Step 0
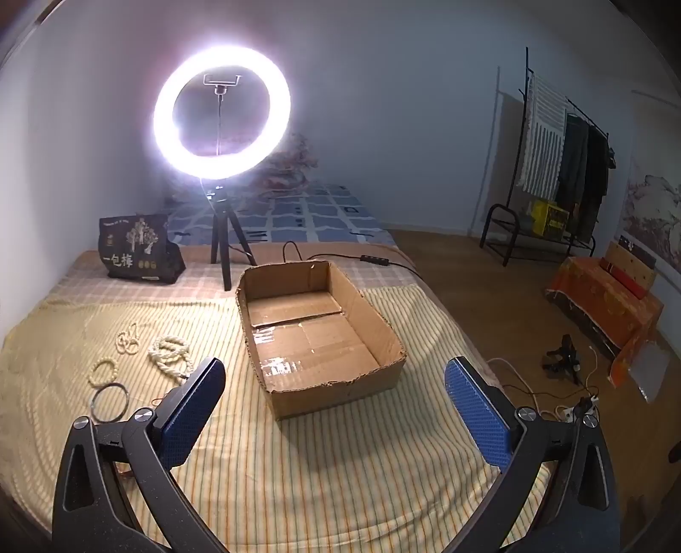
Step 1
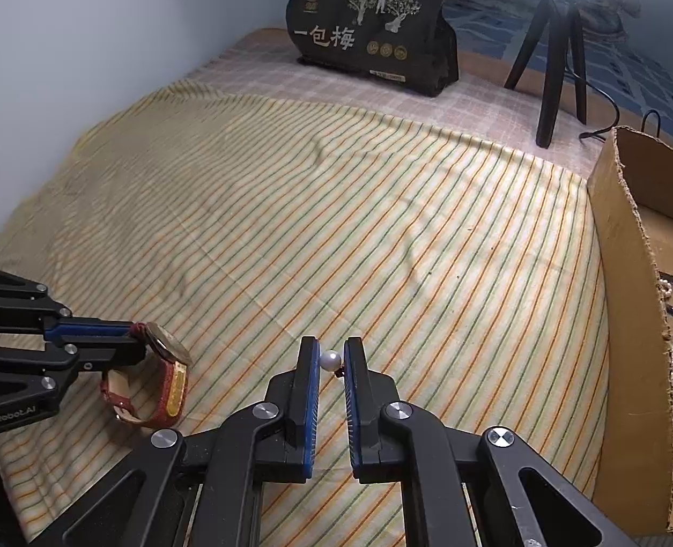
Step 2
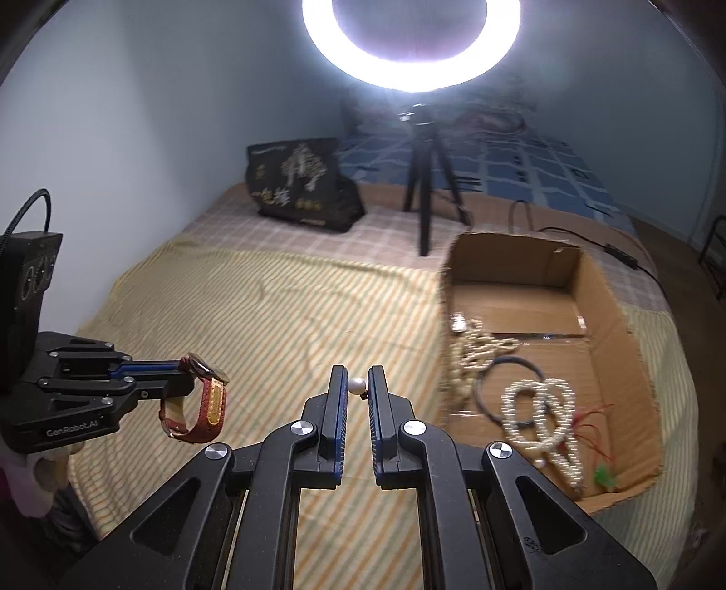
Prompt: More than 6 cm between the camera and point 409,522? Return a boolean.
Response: True

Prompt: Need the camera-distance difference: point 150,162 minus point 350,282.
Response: 9.2 cm

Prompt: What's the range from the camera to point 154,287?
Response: 39.9 cm

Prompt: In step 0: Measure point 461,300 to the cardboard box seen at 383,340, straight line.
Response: 99.4 cm

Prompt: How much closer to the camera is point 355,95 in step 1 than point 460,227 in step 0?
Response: 165.6 cm

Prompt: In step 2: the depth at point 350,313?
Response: 30.1 cm

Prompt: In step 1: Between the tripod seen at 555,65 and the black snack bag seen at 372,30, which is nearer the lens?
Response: The tripod

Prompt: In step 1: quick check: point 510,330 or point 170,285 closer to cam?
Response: Point 510,330

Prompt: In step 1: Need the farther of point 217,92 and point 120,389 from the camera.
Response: Point 217,92

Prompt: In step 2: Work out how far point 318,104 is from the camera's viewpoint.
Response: 85.8 cm

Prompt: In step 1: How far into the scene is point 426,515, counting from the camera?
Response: 4.3 cm

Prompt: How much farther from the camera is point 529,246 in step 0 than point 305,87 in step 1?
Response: 156.9 cm

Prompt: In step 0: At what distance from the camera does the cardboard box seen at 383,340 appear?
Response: 33.9 cm

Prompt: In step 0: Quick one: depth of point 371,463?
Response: 22.5 cm

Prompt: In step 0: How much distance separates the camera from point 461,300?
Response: 116.8 cm

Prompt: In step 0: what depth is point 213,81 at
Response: 31.7 cm

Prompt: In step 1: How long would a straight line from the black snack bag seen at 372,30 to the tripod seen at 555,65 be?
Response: 20.5 cm

